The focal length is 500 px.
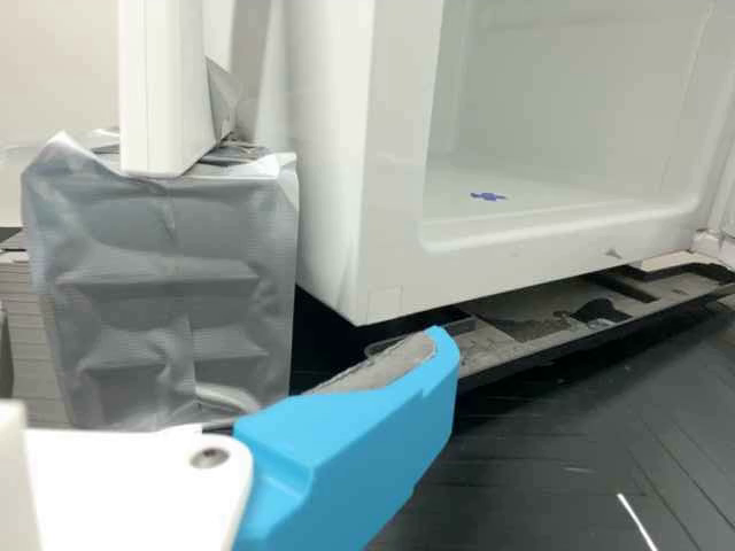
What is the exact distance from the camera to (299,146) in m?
0.239

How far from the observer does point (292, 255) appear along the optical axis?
0.199 metres

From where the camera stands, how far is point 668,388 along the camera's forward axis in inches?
10.46

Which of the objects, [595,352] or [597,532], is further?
[595,352]

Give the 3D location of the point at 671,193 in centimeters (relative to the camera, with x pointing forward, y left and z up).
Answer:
(38.4, -22.7, 6.2)

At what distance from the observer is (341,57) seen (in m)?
0.200

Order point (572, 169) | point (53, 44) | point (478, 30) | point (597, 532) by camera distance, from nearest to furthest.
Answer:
point (597, 532) → point (572, 169) → point (478, 30) → point (53, 44)

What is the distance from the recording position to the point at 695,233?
0.383m

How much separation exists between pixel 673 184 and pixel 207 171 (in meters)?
0.350

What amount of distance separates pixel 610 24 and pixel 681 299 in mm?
234

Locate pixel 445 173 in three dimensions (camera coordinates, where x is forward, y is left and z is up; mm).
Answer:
(440, -64, 89)

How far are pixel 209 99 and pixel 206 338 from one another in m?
0.106

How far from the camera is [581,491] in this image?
0.196m

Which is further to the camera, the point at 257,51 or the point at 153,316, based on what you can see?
the point at 257,51

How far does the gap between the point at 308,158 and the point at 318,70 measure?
3.9cm

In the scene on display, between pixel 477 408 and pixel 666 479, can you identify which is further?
pixel 477 408

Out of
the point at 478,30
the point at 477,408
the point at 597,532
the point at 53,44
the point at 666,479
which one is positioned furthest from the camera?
the point at 53,44

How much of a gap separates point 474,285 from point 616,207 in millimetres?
160

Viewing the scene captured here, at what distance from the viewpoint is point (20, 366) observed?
264 millimetres

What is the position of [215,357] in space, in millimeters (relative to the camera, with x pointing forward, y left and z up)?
(209, 65, -34)

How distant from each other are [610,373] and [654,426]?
4.4cm

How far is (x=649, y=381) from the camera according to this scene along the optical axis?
0.271m

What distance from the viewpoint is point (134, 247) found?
186 millimetres
